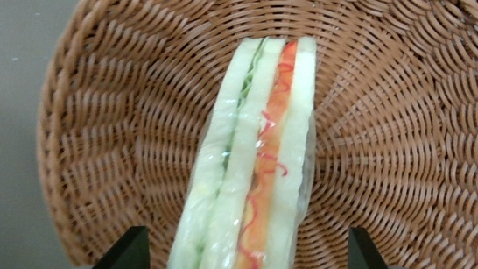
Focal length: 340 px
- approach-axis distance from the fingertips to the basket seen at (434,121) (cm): 6.7
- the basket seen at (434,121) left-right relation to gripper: right
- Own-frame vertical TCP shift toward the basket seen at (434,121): up
